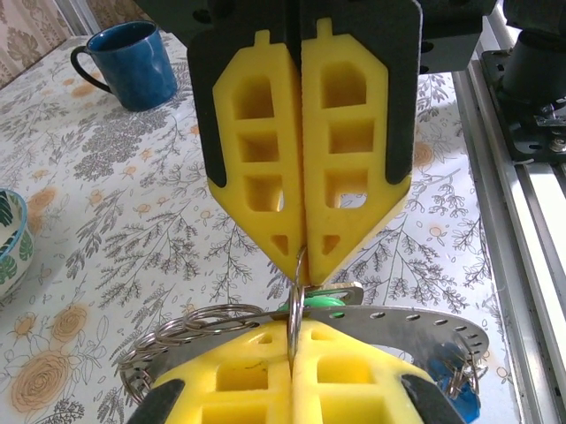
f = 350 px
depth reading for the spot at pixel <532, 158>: 309 mm.
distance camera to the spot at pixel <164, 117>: 447 mm.
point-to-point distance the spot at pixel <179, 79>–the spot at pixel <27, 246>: 326 mm.
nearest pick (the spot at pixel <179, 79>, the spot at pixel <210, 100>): The spot at pixel <210, 100>.
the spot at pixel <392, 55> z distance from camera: 75 mm.
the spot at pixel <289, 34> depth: 83 mm.
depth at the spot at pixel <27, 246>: 280 mm.
